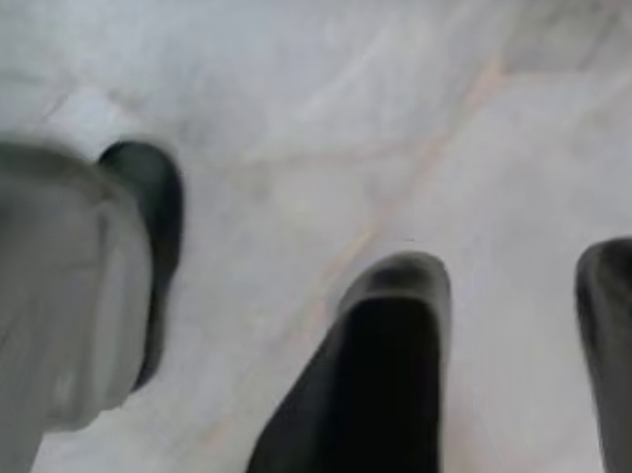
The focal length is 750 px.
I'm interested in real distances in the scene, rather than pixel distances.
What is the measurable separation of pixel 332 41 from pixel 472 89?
116mm

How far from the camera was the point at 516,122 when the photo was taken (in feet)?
1.971

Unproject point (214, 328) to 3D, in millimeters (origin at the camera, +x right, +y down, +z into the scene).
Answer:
(-81, 75, 622)

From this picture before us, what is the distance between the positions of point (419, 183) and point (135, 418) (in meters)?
0.304

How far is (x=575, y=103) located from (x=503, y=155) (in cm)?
7.4

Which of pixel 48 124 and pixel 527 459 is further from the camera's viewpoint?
pixel 527 459

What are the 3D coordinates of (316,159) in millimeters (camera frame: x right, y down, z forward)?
(1, -61, 596)

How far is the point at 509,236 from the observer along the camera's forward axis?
0.624 metres

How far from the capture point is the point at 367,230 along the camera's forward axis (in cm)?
61.2

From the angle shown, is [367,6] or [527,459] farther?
[527,459]

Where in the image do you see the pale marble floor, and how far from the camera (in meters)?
(599, 32), 0.589 meters

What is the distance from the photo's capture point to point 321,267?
0.617 m

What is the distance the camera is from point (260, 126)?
1.930 ft

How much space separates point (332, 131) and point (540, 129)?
0.566ft

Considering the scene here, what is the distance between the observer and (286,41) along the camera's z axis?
22.65 inches

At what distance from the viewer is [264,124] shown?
0.588 m

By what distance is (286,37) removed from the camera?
575mm
